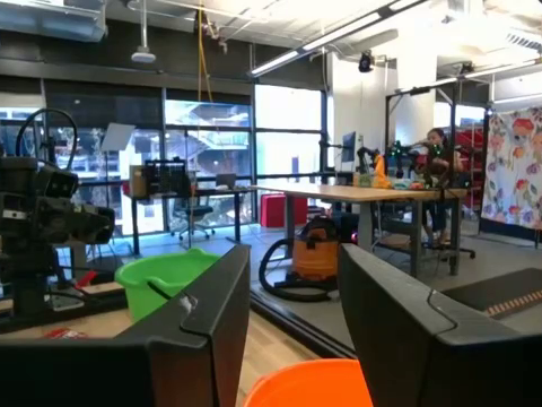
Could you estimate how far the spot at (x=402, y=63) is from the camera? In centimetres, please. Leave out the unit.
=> 496
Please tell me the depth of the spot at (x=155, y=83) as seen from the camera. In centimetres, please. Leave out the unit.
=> 465
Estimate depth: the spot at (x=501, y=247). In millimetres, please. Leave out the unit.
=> 4382
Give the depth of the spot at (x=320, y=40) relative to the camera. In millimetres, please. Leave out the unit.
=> 4503
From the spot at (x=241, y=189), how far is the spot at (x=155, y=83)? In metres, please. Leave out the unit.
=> 1.75
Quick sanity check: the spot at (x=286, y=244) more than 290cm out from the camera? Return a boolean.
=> true
